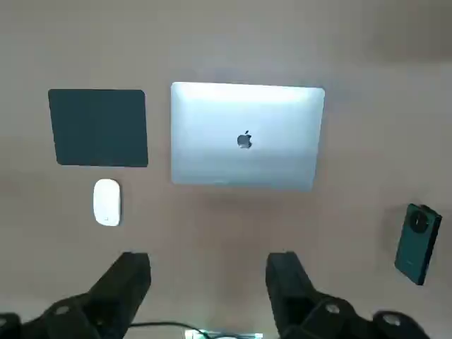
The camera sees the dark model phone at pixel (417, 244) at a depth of 56.5 centimetres.
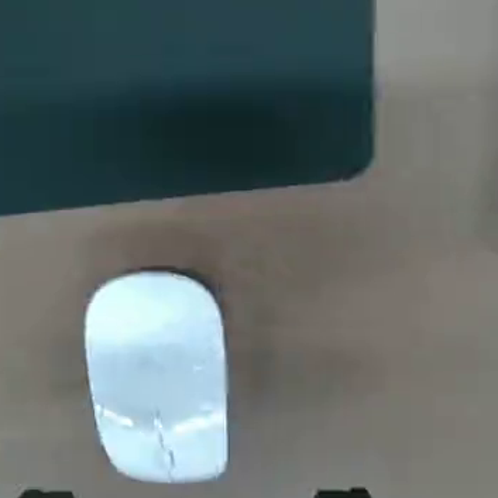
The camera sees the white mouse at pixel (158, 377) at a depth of 22.1 centimetres.
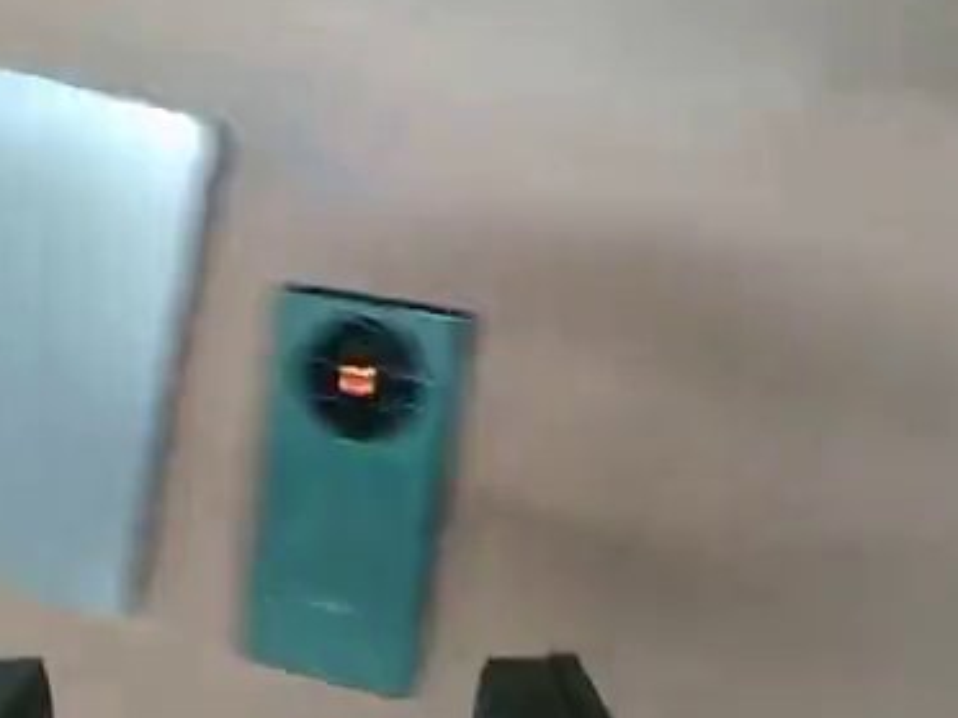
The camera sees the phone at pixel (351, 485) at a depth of 38.2 centimetres.
